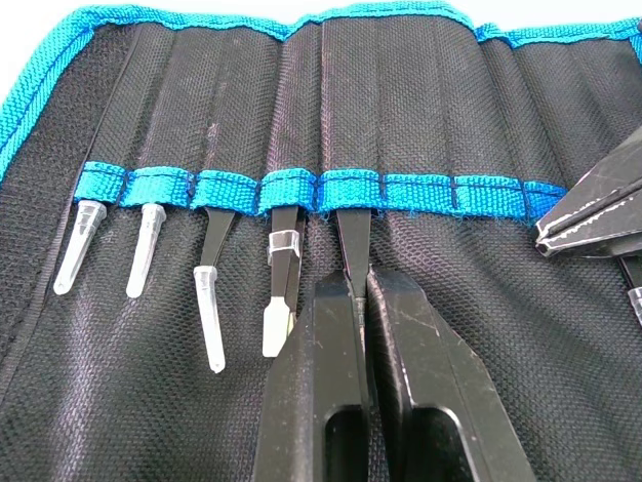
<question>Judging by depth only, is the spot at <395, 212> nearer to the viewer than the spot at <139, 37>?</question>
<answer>Yes</answer>
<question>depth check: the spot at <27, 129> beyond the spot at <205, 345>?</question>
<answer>Yes</answer>
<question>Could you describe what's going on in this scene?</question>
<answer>A dark fabric tool pouch with blue trim lies open, holding a row of slim tools, several with pale covers on their tips. Black gripper jaws reach in from the bottom around one of the tools. Another dark, angular jaw-like part comes in from the right.</answer>
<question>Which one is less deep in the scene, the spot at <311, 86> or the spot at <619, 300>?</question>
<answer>The spot at <619, 300>, I think.</answer>
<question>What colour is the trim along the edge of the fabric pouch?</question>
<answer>The trim is bright blue.</answer>
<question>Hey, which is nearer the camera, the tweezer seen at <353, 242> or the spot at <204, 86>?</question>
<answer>Should be the tweezer seen at <353, 242>.</answer>
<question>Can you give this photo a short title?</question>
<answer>Gripper at a tool pouch</answer>
